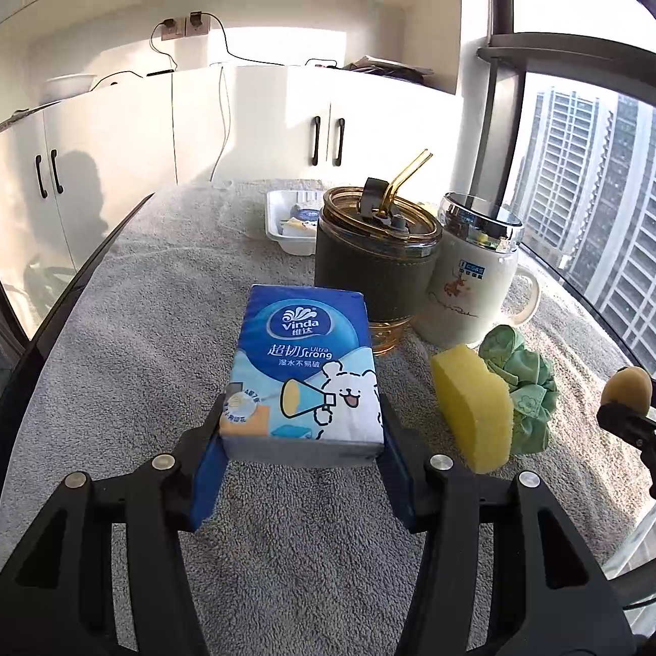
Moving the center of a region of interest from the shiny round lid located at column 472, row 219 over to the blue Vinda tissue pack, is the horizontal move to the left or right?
left
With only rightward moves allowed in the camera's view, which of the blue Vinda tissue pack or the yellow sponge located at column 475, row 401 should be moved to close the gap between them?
the blue Vinda tissue pack
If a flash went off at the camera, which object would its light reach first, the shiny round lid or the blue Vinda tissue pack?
the blue Vinda tissue pack
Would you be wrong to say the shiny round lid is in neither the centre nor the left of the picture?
no
